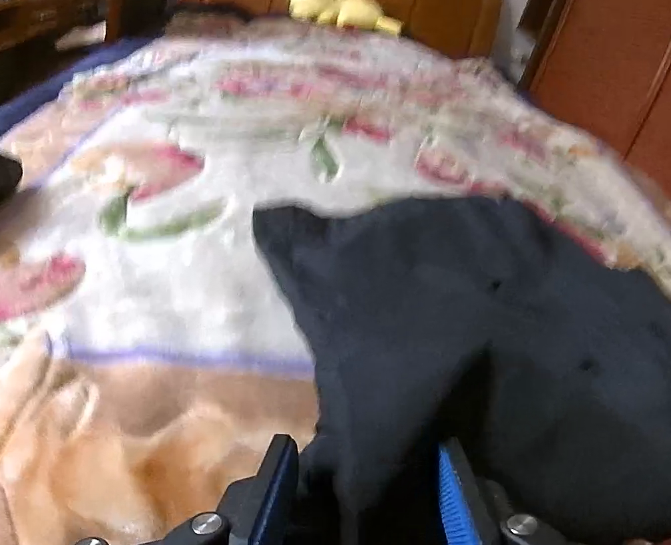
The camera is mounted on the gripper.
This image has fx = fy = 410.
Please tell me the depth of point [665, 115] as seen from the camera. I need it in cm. The depth is 81.9 cm.
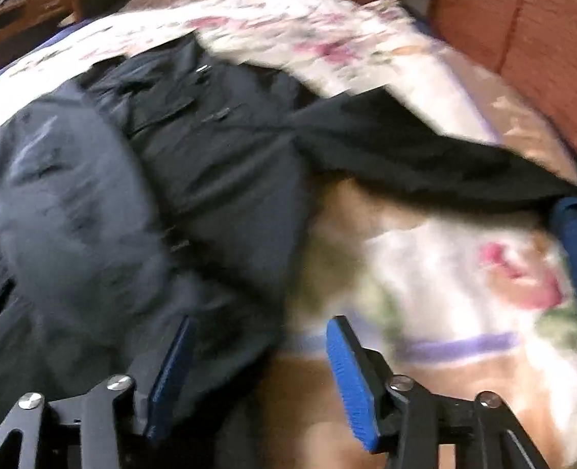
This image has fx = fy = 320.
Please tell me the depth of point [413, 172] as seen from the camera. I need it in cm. The depth is 25.9 cm.
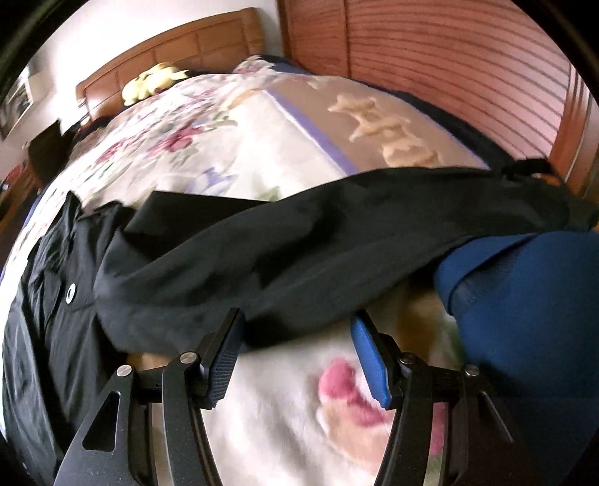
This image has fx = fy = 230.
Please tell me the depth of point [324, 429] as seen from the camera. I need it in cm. The depth is 10.3 cm.
